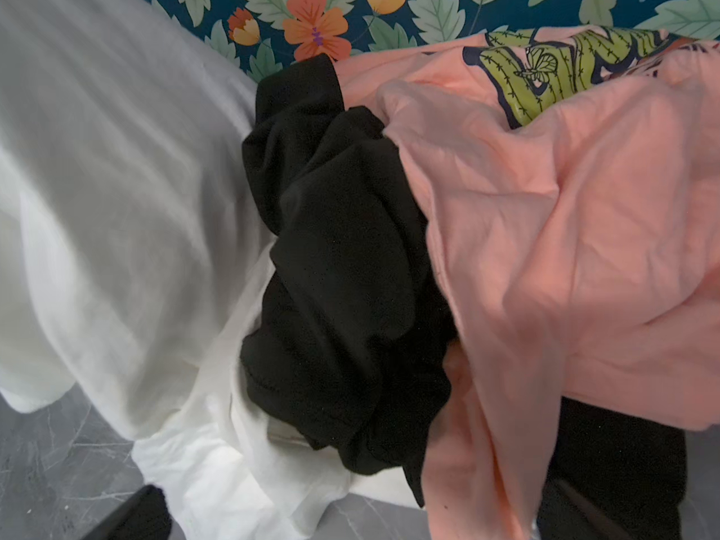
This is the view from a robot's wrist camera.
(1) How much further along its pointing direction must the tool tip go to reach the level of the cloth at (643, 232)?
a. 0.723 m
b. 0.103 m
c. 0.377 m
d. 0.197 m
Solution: b
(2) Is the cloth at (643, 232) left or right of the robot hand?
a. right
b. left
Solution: a
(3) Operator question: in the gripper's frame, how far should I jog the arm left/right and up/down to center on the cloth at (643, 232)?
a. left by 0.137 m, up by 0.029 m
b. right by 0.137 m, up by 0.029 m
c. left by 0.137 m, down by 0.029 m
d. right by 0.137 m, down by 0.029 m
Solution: b
